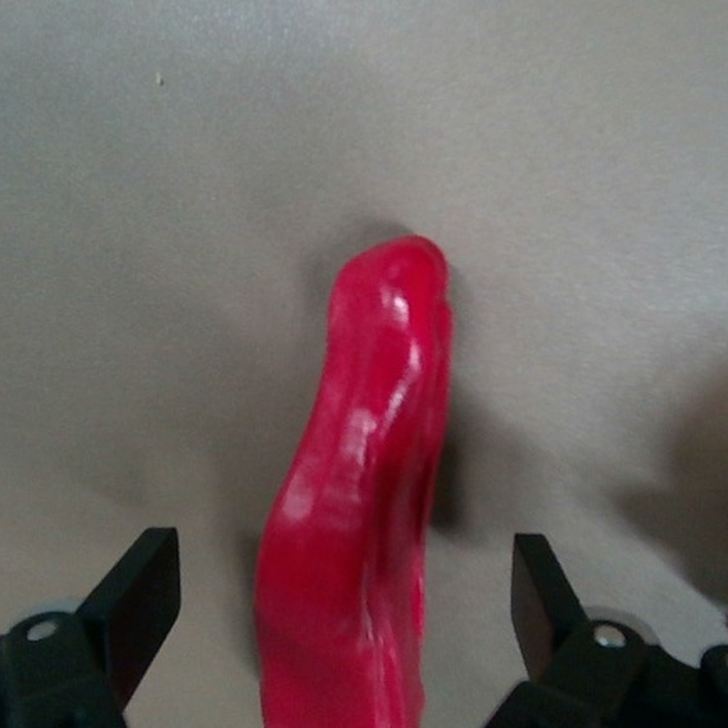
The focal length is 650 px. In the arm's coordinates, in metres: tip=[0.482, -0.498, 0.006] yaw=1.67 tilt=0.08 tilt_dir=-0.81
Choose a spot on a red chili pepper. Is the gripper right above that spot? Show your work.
Red chili pepper: pixel (338, 584)
Going straight down, the gripper lands at: (346, 578)
Gap right in the image ~ 0.002 m
Gap up in the image ~ 0.013 m
Image right, in the arm's axes = (cos(yaw), sin(yaw)) = (cos(1.67), sin(1.67)) = (-0.099, 0.995)
Image up, in the arm's axes = (-sin(yaw), cos(yaw)) = (-0.995, -0.099)
Move = gap right * image right + gap up * image up = 0.002 * (-0.099, 0.995) + 0.013 * (-0.995, -0.099) = (-0.013, 0.001) m
New position = tip + move = (0.482, -0.498) + (-0.013, 0.001) = (0.469, -0.497) m
Distance to move = sqrt((-0.013)**2 + 0.001**2) = 0.013 m
Lined up (within 0.02 m)? 0.013 < 0.02, so yes
